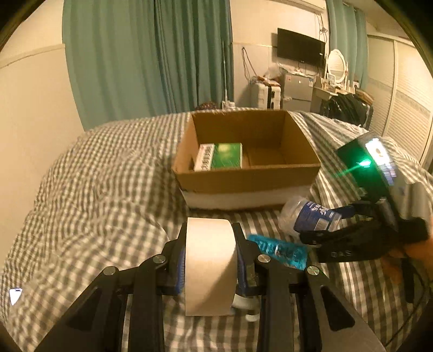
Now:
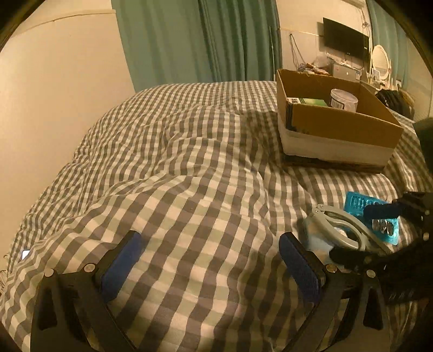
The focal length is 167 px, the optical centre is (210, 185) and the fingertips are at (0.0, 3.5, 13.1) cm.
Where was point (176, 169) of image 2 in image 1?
[100, 230]
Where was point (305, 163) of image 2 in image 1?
[208, 211]
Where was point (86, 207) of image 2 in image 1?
[49, 254]
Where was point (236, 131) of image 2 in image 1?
[147, 188]
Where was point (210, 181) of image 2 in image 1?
[116, 245]
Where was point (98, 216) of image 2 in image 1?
[53, 273]
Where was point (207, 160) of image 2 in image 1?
[120, 222]
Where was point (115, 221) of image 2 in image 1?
[62, 277]
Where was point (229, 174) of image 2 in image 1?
[134, 234]
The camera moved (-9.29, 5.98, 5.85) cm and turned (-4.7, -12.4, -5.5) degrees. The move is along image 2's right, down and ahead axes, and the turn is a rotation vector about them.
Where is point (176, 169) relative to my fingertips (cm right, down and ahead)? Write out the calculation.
Same point in image 1: (100, 230)
Lens distortion: too large to triangulate
Estimated depth ≈ 21.0 cm
Right of the camera ≈ -4.4 cm
Down from the camera ≈ -2.1 cm
Offset = (right, down, depth) - fingertips = (-4.4, -2.1, 21.0) - (0.0, 3.5, 13.1) = (-4.4, -5.6, 7.9) cm
Would the fingertips close on that exact spot? no
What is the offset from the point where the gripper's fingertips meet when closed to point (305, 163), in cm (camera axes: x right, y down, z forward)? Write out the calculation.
Same point in image 1: (208, 211)
Lens distortion: too large to triangulate
Estimated depth ≈ 23.1 cm
Right of the camera ≈ 15.1 cm
Down from the camera ≈ -3.5 cm
Offset = (right, down, depth) - fingertips = (15.1, -3.5, 23.1) - (0.0, 3.5, 13.1) = (15.1, -7.0, 10.0) cm
Would the fingertips close on that exact spot? no
